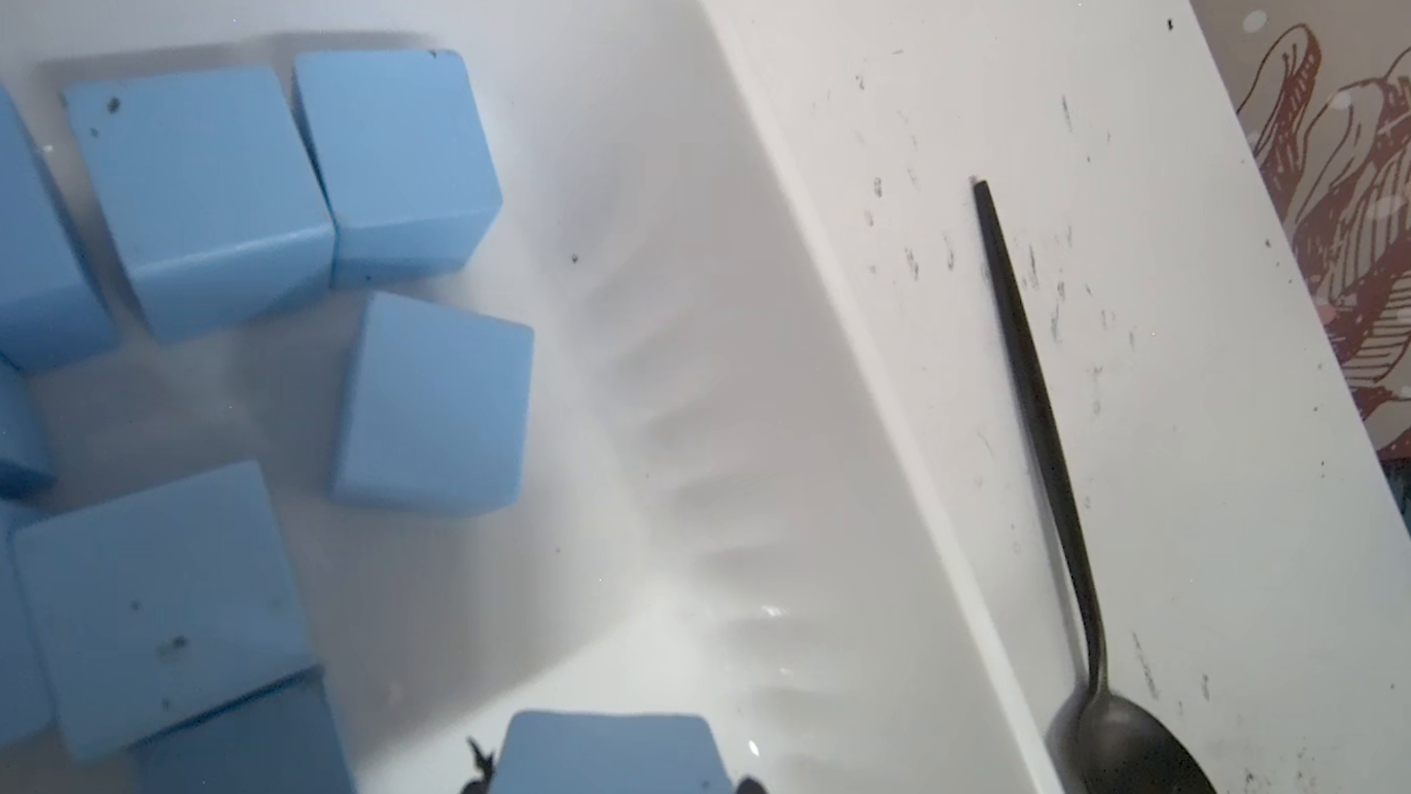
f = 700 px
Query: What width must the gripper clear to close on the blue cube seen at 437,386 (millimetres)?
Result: Just about 30 millimetres.
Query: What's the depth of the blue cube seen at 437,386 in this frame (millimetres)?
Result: It's 117 millimetres away.
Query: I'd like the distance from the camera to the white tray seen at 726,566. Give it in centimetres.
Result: Somewhere near 15.5 centimetres.
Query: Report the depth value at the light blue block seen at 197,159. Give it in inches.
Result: 4.2 inches from the camera.
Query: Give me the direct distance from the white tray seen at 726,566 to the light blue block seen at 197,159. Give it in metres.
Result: Roughly 0.122 metres.
